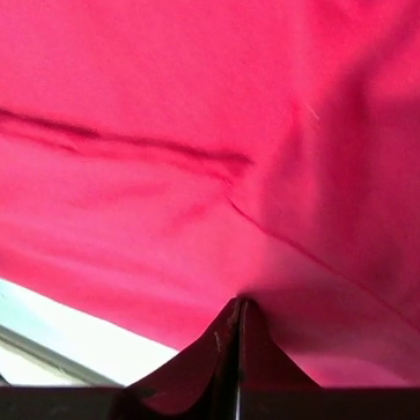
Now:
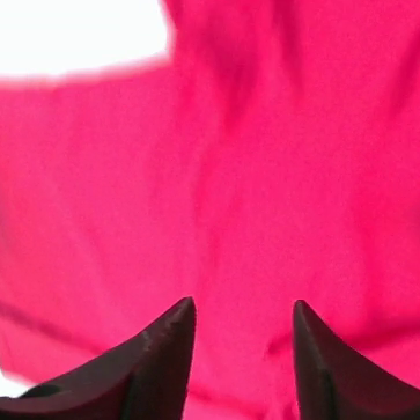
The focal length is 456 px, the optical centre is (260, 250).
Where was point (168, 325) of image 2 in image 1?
on the gripper
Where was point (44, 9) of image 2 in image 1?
out of view
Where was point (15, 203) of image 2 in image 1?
out of view
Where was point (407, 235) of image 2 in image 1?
out of view
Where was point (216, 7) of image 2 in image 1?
out of view
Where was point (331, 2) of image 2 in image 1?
out of view
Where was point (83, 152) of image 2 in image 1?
out of view
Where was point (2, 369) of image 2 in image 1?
out of view
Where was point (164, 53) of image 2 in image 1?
out of view
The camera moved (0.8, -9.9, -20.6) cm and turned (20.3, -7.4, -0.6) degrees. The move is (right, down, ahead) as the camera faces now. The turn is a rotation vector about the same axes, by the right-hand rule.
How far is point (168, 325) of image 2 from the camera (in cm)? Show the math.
Same point in image 1: it moves with the camera, so can't triangulate
Depth by eye ≈ 11.9 cm
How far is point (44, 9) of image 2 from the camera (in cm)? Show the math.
Same point in image 1: out of view, so can't triangulate
Depth by eye ≈ 27.2 cm
